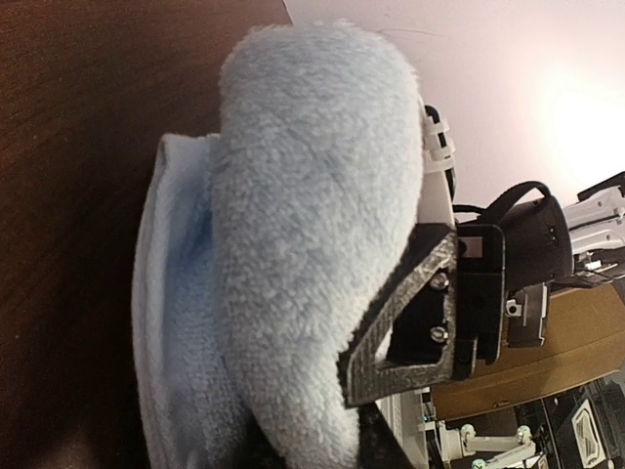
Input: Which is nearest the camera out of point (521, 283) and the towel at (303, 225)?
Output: the towel at (303, 225)
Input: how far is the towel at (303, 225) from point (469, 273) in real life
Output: 10.0 cm
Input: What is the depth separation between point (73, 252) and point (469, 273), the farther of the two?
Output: 6.8 cm
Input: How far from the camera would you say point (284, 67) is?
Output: 6.6 cm
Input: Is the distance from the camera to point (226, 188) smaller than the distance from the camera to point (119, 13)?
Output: yes
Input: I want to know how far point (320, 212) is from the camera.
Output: 6.5 cm
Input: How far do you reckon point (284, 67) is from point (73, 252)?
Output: 6.8 cm
